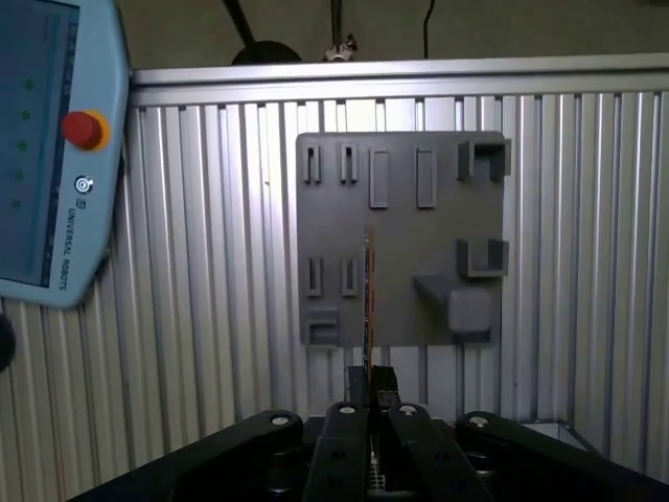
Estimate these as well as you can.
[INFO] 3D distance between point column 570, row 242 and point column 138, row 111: 18.0 in
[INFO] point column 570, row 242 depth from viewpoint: 16.6 in
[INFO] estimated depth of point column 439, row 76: 16.2 in
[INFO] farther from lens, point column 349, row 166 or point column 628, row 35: Point column 628, row 35
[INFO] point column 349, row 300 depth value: 16.5 in
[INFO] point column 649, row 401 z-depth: 17.2 in
